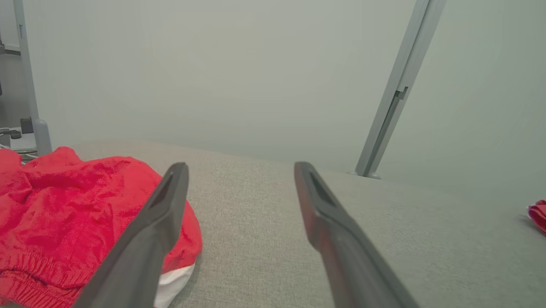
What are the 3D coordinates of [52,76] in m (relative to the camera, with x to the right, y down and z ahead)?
(-0.610, -0.216, 0.674)

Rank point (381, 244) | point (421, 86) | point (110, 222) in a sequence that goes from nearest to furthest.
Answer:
point (110, 222), point (381, 244), point (421, 86)

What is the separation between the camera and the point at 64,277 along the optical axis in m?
0.19

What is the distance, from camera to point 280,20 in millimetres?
646

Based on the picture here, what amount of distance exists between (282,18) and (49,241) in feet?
2.06

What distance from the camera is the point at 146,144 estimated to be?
0.47 meters

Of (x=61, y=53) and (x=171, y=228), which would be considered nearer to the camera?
(x=171, y=228)

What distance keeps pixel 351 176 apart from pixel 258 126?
33.6 centimetres

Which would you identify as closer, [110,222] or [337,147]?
[110,222]

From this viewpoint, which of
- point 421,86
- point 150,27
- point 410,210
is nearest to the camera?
point 410,210

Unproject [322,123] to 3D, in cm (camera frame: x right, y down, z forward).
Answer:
(13.5, -8.3, 76.0)

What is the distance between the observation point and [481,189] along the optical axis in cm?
86.8

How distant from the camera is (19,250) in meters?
0.18

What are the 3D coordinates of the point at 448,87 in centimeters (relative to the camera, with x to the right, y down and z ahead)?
(45.7, -17.4, 73.5)

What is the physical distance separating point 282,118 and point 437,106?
415 millimetres

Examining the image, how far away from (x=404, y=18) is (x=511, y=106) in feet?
1.29

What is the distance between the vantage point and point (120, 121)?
73.6cm

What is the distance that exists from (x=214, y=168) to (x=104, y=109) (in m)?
0.51

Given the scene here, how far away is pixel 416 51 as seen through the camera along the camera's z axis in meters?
0.70

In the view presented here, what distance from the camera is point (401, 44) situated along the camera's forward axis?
2.236 ft

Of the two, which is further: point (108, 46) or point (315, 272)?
point (108, 46)

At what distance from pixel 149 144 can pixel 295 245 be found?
0.33 metres

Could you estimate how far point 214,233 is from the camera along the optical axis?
11.08 inches
